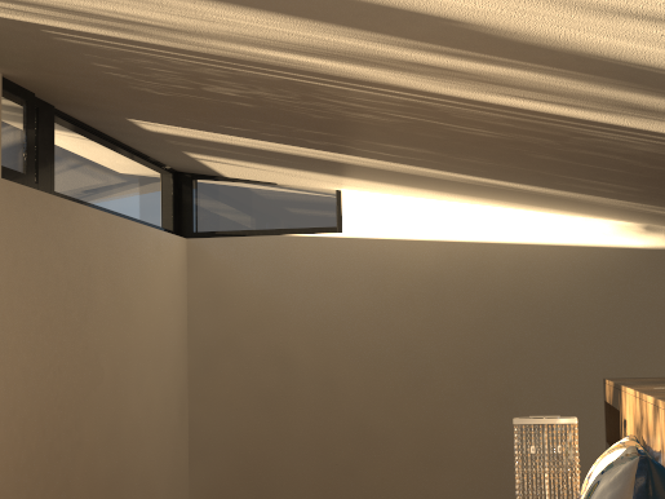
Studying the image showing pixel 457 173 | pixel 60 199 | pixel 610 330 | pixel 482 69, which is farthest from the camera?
pixel 610 330

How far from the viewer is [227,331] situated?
8.04 metres

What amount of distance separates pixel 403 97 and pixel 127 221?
2815 millimetres

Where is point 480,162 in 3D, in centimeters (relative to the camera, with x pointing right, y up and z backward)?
(79, 46, -602)

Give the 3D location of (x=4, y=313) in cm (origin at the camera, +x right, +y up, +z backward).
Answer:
(-152, -30, -538)

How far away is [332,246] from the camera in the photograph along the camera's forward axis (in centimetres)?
796

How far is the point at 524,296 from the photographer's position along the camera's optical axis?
7.69 meters

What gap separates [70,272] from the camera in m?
6.14

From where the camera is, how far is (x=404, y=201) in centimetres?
790

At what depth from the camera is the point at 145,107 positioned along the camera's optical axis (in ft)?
19.1

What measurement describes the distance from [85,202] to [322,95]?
225 centimetres

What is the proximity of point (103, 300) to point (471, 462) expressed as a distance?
273 centimetres

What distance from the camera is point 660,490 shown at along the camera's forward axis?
221 cm

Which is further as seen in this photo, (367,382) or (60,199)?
(367,382)

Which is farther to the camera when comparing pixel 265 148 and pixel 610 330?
pixel 610 330

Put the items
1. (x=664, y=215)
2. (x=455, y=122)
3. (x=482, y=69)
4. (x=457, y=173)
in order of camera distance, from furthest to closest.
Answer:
(x=664, y=215) → (x=457, y=173) → (x=455, y=122) → (x=482, y=69)

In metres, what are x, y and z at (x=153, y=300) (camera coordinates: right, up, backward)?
(-1.15, -0.33, -7.41)

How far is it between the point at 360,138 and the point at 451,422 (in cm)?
263

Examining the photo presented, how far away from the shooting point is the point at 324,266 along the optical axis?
7.96 metres

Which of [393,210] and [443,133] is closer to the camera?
[443,133]

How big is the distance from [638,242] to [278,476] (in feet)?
9.62

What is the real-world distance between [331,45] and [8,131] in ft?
7.21

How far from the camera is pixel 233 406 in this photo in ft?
26.2
